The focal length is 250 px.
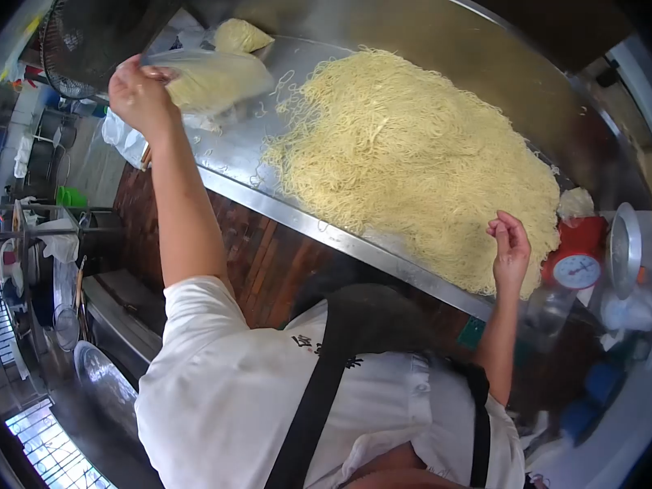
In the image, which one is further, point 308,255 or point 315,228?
point 308,255

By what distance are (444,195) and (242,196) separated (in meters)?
0.56

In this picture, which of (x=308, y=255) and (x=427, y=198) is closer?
(x=427, y=198)

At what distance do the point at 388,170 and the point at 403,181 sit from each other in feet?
0.15

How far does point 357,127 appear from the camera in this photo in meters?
0.56

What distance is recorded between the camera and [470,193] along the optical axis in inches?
21.92

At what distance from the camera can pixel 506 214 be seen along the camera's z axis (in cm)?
34.7

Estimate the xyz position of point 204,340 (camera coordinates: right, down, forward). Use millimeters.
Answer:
(-110, 87, 199)

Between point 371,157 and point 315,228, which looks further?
point 315,228

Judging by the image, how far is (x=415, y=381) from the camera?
0.23 meters

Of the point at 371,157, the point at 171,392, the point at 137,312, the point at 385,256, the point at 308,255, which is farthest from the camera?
the point at 308,255

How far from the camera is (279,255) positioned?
1.55m

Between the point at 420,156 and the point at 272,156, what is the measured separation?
16.11 inches

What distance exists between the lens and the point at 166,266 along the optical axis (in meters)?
0.30

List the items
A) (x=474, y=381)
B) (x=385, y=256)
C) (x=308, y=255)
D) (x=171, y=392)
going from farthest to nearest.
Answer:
1. (x=308, y=255)
2. (x=385, y=256)
3. (x=474, y=381)
4. (x=171, y=392)

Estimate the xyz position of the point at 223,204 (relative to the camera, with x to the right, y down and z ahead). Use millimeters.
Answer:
(-679, -266, 1557)

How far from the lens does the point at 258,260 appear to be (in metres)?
1.56

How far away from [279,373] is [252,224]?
4.822 feet

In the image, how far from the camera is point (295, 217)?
68.0cm

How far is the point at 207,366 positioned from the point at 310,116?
2.284 feet

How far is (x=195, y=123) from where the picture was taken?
0.64 metres

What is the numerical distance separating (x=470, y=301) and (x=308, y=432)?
2.206ft

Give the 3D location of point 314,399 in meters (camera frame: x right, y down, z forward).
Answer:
(-0.009, 0.126, 0.177)
